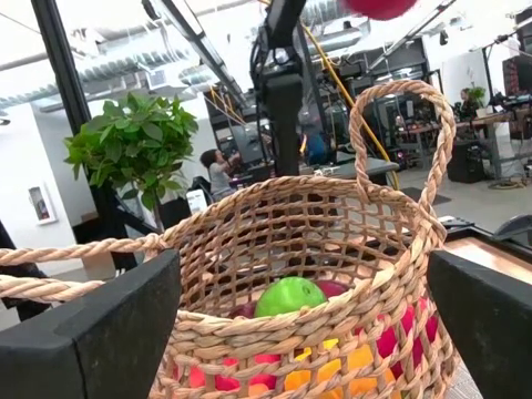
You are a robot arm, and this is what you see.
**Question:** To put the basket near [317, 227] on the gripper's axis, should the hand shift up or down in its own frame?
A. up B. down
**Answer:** B.

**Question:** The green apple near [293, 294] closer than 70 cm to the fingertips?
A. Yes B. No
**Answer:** A.

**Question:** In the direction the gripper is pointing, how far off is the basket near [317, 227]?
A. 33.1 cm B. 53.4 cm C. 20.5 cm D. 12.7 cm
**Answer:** A.

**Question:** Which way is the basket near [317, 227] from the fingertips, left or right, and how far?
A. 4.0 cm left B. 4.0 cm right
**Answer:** B.

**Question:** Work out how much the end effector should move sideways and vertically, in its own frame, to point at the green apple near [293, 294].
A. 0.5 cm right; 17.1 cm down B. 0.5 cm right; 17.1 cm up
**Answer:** A.

